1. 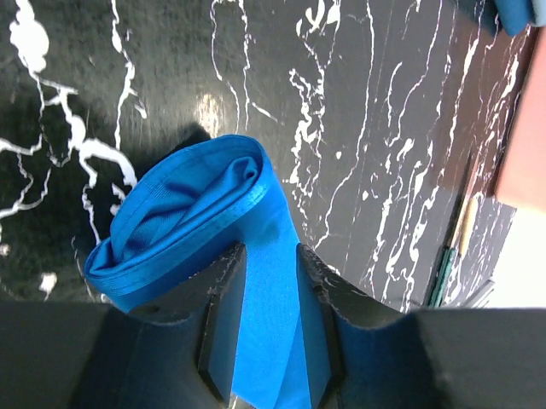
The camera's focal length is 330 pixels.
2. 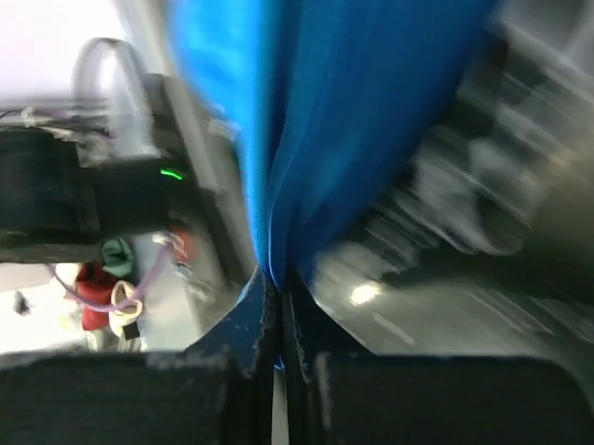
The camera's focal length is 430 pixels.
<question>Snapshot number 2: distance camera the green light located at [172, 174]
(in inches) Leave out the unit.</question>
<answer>12.9</answer>
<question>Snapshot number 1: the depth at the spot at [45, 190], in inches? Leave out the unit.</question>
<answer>4.1</answer>
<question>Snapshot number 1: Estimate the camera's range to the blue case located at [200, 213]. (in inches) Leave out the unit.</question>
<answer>5.0</answer>
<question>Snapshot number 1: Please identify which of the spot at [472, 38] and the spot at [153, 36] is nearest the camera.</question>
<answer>spot at [153, 36]</answer>
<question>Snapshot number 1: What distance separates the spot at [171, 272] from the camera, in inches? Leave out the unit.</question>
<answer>4.8</answer>
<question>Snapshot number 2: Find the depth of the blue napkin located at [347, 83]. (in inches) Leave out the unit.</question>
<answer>4.8</answer>
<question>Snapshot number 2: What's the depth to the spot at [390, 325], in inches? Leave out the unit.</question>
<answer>6.1</answer>
